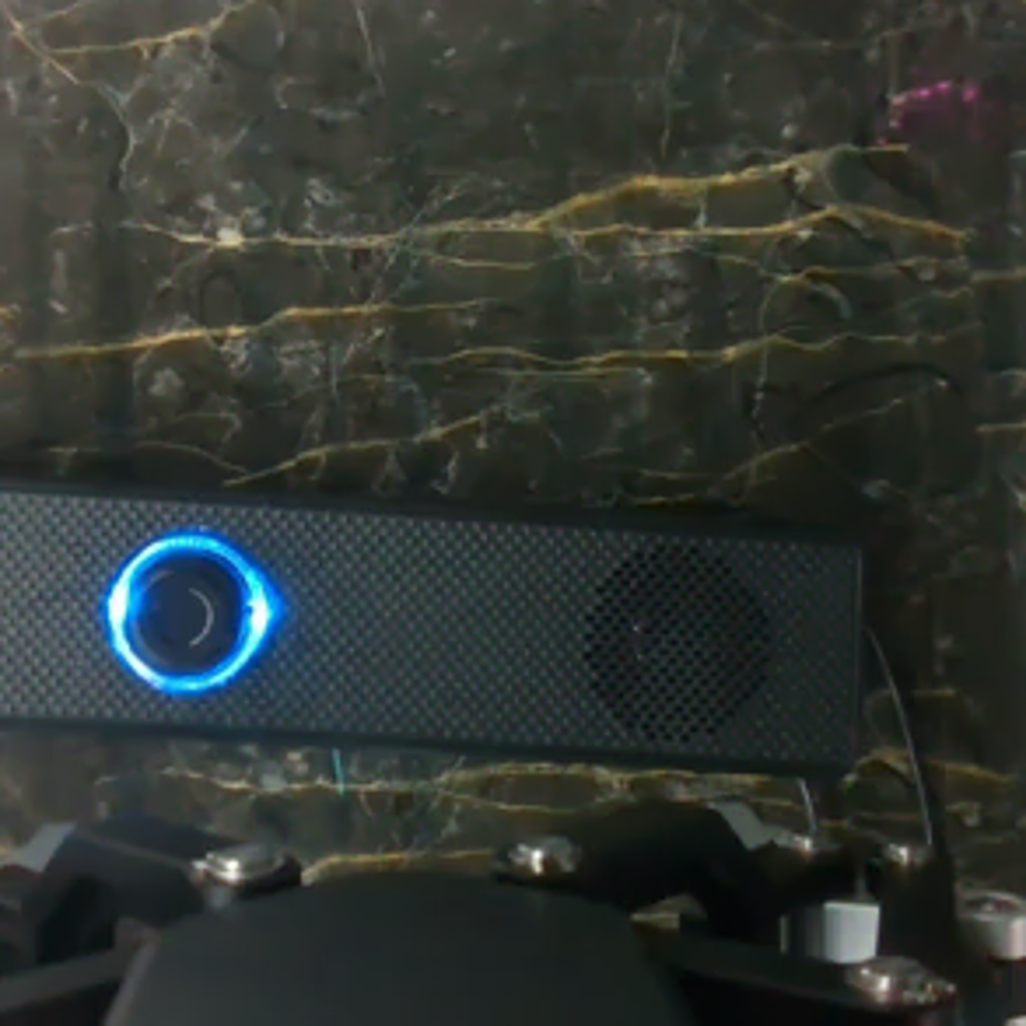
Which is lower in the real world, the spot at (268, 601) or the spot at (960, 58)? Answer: the spot at (960, 58)
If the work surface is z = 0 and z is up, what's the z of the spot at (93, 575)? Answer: 0.056 meters
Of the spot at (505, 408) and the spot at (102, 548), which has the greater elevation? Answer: the spot at (102, 548)
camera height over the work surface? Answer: 0.418 meters
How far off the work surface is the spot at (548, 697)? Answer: 0.058 meters
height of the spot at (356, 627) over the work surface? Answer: 0.056 meters
